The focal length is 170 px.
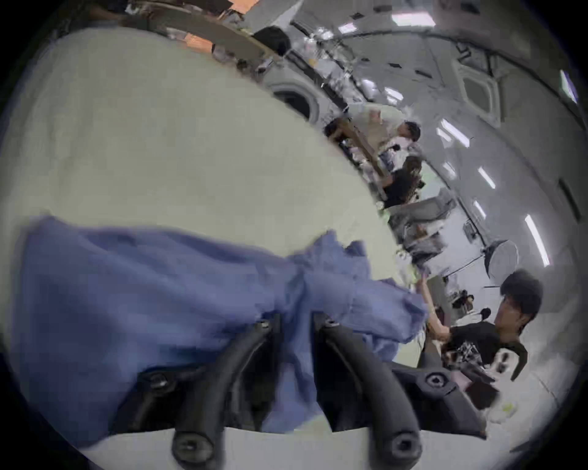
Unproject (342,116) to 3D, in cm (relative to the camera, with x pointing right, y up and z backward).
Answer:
(36.3, 89.7, -108.4)

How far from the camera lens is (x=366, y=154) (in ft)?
4.263

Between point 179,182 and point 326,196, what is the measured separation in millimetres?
315

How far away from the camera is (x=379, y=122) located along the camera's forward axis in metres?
1.203

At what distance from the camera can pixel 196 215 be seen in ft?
0.401

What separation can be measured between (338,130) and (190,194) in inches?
54.75

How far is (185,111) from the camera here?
6.58 inches

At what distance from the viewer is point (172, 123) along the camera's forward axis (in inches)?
5.61

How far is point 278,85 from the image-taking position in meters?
0.841

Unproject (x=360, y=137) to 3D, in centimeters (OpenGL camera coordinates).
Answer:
(55.4, 82.4, -125.1)

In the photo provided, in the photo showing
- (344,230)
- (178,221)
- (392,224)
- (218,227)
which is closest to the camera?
(178,221)

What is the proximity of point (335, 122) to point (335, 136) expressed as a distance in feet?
0.383

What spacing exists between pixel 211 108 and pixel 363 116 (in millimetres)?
1584

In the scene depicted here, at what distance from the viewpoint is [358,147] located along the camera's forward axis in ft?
4.133

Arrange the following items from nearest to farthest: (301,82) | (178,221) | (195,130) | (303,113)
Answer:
(178,221)
(195,130)
(301,82)
(303,113)

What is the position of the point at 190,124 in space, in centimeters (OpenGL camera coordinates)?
(-13.0, 14.0, -16.4)

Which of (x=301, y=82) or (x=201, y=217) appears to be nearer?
(x=201, y=217)

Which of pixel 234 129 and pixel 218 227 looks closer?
pixel 218 227

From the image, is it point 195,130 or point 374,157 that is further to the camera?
point 374,157

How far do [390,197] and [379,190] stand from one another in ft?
0.506

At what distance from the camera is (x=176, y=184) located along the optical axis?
0.387 ft

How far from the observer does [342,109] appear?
103.2cm
